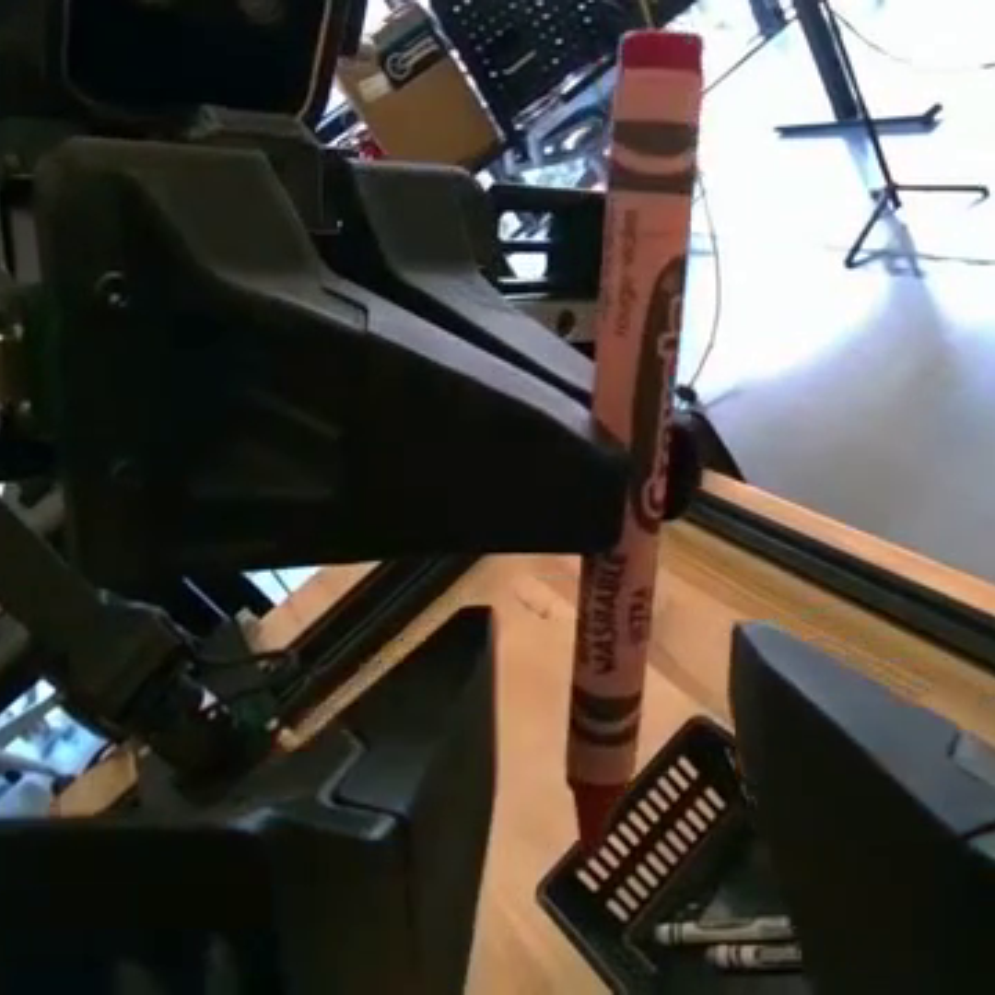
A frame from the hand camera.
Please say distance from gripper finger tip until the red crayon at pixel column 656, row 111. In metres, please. 0.060 metres
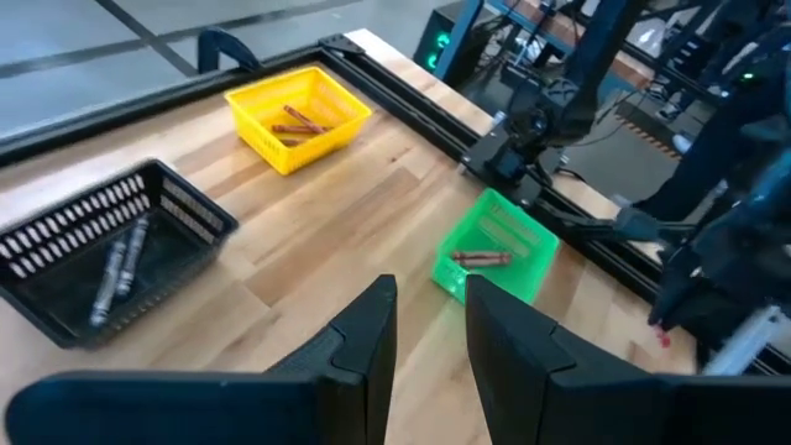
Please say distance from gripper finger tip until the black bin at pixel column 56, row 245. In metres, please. 0.368 metres
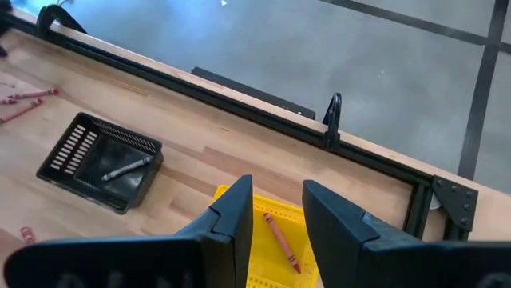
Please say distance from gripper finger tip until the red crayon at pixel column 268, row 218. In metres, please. 0.287 metres
